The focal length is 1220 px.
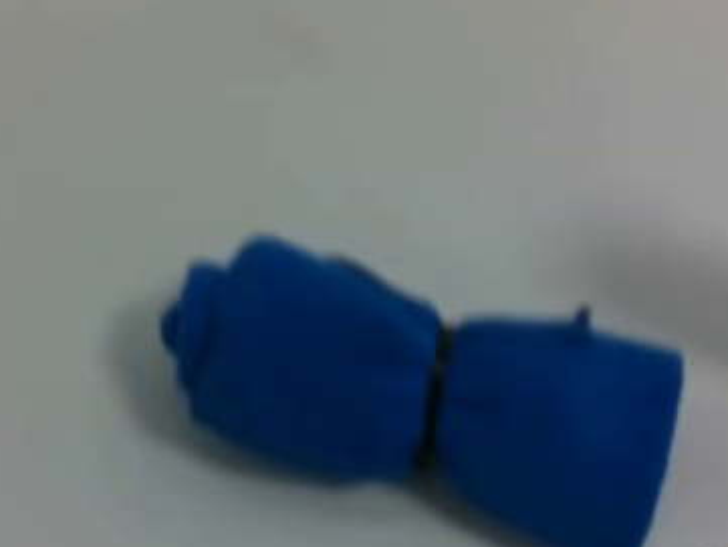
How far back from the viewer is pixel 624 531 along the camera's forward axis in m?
0.305

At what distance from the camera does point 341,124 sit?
449 millimetres

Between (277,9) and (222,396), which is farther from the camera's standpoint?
(277,9)

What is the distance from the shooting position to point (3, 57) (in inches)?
18.18

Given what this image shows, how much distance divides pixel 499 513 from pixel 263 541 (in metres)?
0.063

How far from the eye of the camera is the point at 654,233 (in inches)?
16.27

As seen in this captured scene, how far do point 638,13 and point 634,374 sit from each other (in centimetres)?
23.1

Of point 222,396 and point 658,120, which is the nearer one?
point 222,396

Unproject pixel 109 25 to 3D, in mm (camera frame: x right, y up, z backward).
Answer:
(-99, 97, -478)

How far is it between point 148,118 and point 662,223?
0.182 meters

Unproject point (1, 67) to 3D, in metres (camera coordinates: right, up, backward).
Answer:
(-0.137, 0.077, -0.458)

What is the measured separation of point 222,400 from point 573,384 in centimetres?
9.0

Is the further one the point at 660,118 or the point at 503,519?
the point at 660,118

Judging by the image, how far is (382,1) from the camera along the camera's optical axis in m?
0.501

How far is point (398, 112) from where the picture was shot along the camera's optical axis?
455 millimetres

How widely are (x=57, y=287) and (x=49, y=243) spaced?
2.0 cm

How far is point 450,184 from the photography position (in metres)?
0.426

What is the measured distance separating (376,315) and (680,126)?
190 millimetres

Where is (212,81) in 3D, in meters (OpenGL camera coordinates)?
(-0.057, 0.072, -0.462)

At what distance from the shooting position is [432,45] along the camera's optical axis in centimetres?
48.3

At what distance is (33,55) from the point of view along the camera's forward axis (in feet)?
1.520
